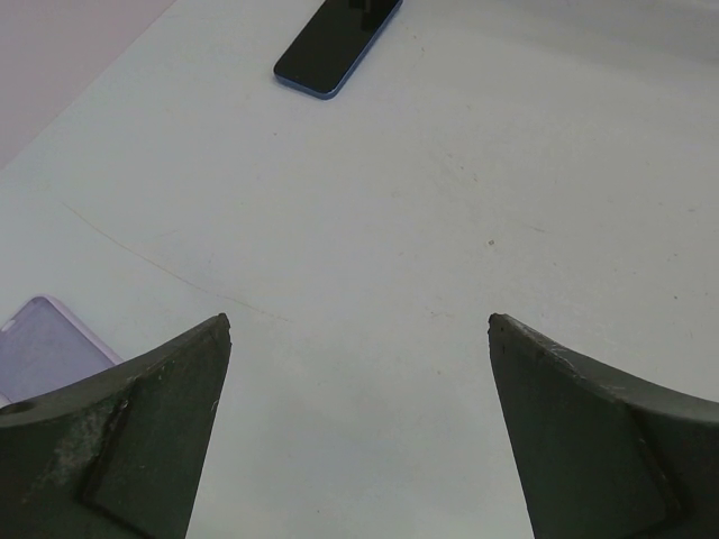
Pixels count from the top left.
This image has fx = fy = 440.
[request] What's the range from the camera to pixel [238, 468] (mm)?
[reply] Close to 289 millimetres.
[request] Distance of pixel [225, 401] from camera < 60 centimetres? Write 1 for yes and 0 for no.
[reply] 1
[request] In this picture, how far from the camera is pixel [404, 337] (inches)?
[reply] The camera is 12.2 inches from pixel [404, 337].
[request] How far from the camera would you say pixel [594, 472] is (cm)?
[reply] 8.3 centimetres or so.
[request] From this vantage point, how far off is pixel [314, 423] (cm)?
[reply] Somewhere near 29.4 centimetres.
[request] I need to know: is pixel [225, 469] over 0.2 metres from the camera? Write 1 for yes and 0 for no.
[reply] 1
